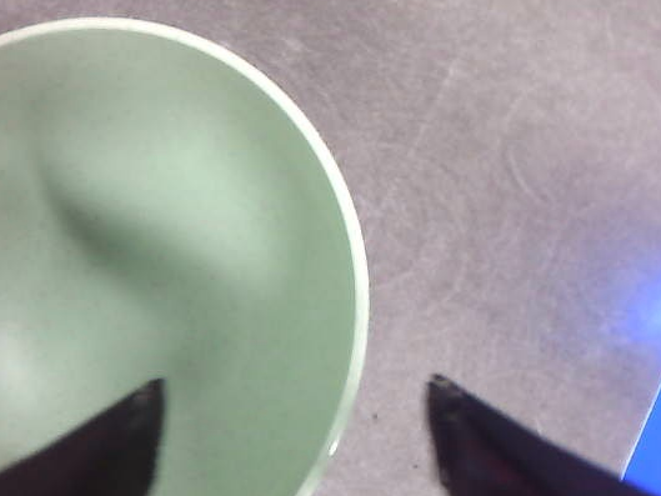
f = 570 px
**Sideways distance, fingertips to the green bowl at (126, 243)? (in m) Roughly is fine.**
Roughly 0.07 m to the left.

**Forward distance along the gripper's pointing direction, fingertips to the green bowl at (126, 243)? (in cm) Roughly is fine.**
About 10 cm along the axis.

